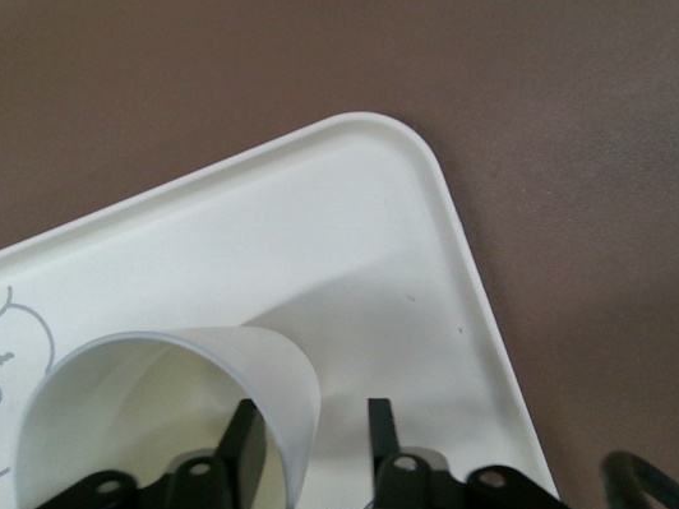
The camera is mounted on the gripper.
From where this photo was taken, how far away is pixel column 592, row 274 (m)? about 0.19 m
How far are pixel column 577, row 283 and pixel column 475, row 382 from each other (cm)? about 5 cm
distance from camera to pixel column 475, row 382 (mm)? about 190 mm
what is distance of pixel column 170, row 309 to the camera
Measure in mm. about 212 mm
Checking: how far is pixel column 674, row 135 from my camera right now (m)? about 0.18 m
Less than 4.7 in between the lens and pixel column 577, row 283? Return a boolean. false
